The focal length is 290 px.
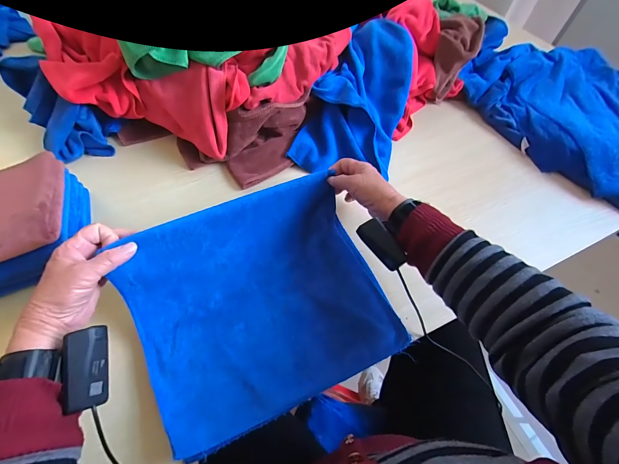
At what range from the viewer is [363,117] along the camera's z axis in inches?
21.82

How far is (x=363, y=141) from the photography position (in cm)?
55.8

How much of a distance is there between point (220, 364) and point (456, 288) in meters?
0.30

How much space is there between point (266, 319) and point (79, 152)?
501 millimetres

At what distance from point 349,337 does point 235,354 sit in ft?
0.49

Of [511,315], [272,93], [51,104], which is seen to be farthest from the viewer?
[51,104]

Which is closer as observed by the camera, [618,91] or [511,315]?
[511,315]

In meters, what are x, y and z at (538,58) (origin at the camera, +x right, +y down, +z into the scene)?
(0.566, -0.430, 0.722)

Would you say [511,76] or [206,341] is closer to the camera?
[206,341]

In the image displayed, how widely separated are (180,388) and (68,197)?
324mm

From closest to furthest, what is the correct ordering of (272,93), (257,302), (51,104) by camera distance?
(257,302) < (272,93) < (51,104)

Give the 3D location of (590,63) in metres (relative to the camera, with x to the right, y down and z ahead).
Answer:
(0.725, -0.436, 0.755)

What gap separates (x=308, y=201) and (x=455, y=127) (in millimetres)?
415

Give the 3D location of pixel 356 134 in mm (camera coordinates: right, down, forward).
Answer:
(91, -189, 564)

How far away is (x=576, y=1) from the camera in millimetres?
1725

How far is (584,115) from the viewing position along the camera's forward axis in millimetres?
627

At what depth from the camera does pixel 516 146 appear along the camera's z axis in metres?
0.61

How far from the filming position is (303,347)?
0.38m

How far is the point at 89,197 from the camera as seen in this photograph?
51.4 centimetres

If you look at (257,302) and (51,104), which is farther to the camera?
(51,104)

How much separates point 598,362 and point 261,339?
12.87 inches

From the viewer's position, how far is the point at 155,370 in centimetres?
36.0

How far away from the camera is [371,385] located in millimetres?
860
